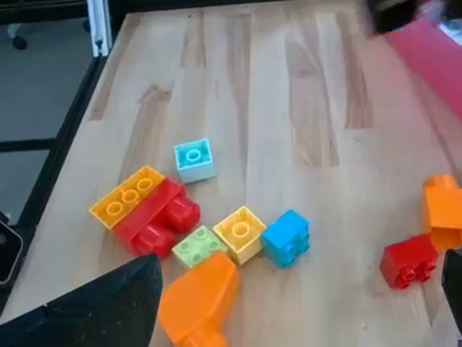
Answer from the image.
Input: If a vertical line through the gripper splits the frame and I delete the piece holding the orange block at (x=200, y=295), is it the right or left piece that gets deleted? Return JSON.
Output: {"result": "left"}
Input: If the image is revealed gradually from the bottom up, which of the blue block at (x=195, y=165) or the orange block at (x=200, y=295) appears first? Return JSON.
Output: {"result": "the orange block"}
